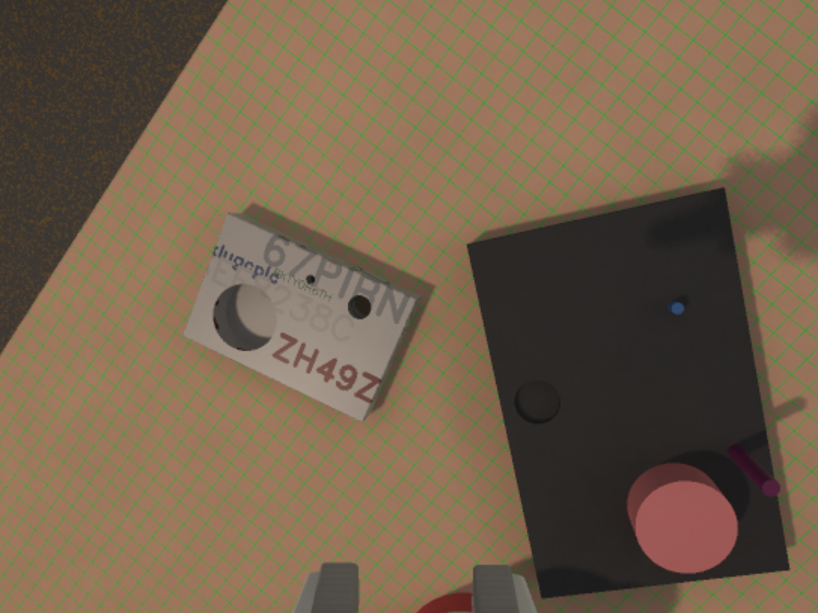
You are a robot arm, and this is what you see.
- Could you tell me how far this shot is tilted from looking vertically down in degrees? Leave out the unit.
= 12
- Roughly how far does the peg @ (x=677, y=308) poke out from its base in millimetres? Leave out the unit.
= 7
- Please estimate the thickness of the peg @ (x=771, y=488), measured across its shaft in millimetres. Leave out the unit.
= 6
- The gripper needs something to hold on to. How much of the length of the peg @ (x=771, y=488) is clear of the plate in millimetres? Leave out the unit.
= 37
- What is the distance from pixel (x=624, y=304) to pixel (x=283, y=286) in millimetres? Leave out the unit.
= 141
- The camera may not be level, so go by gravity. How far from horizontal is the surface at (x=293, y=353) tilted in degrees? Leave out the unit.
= 0
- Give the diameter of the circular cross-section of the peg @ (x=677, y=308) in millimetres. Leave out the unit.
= 4
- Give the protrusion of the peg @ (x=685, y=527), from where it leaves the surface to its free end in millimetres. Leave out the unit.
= 19
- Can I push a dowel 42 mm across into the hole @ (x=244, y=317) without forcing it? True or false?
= false
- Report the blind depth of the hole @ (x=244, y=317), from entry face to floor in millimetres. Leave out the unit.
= 13
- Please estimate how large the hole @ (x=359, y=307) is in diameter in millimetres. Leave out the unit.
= 10
